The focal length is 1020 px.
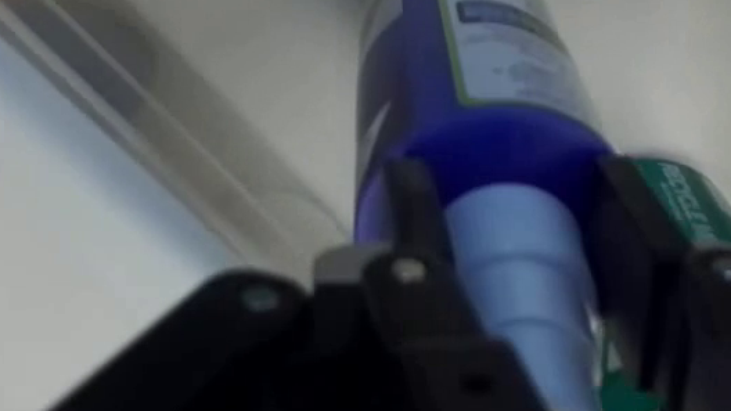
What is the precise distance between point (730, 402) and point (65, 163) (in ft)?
0.501

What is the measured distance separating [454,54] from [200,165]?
3.82 inches

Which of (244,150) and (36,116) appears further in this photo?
(244,150)

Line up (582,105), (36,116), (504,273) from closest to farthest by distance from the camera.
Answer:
(504,273)
(582,105)
(36,116)

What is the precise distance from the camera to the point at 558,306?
0.150 metres

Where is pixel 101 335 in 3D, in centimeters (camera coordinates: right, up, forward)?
(-6.2, -3.0, 24.1)

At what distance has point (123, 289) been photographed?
233 millimetres

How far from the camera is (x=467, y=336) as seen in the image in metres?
0.110

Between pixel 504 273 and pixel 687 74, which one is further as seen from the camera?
pixel 687 74

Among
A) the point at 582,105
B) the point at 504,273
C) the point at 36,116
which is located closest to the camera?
the point at 504,273

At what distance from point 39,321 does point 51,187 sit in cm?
3.8

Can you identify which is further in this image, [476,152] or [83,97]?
[83,97]

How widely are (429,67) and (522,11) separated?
0.039m

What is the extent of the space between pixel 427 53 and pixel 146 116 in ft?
0.383

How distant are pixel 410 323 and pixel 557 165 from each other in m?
0.061

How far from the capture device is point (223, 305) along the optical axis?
11.9cm

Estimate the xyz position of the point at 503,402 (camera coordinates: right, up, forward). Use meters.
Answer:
(0.013, -0.018, 0.098)

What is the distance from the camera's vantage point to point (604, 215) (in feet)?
0.536

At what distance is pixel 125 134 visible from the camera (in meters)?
0.233

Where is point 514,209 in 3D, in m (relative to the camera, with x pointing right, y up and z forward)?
(0.023, 0.000, 0.163)

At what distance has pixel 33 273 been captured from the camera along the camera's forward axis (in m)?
0.234

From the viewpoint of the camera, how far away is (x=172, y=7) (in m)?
0.341

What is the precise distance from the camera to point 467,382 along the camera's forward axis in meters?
0.100
